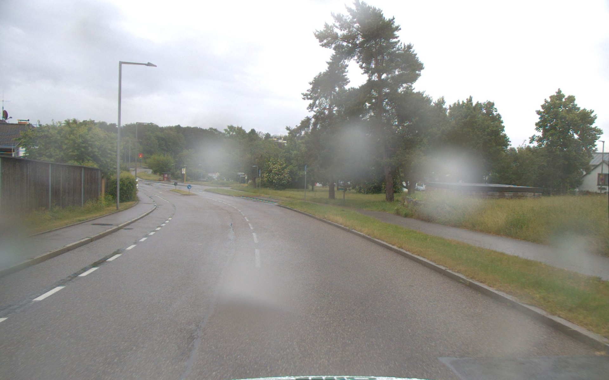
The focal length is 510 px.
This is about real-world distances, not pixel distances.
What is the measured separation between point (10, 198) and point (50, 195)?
4.21 m

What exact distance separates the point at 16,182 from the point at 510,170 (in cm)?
3702

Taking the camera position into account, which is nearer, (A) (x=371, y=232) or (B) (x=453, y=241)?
(B) (x=453, y=241)

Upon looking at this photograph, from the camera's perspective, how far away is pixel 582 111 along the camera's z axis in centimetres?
4507

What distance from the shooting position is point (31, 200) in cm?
1981

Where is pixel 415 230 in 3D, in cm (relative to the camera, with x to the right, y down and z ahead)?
(355, 138, 1710)

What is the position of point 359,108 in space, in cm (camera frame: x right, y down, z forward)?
(353, -526, 3581)

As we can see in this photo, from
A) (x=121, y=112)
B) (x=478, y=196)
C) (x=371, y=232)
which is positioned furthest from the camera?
(x=121, y=112)

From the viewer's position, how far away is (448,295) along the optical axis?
24.8 ft

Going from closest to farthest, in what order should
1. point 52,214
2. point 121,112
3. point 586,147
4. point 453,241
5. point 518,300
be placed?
point 518,300 < point 453,241 < point 52,214 < point 121,112 < point 586,147

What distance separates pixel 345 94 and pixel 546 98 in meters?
19.1

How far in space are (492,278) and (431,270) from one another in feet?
5.67

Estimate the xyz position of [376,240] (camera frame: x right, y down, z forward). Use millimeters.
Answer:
(1919, 1444, 14585)

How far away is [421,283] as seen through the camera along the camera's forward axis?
27.3 feet

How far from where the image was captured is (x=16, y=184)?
60.3ft

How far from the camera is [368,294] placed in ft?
24.7

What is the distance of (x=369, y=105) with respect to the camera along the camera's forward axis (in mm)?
41517

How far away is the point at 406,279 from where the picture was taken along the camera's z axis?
882cm

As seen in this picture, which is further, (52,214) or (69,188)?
(69,188)

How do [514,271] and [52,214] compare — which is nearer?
[514,271]

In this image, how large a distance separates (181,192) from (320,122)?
33.2 meters

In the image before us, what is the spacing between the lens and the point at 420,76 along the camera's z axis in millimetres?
36610

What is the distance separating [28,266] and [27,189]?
34.9 feet
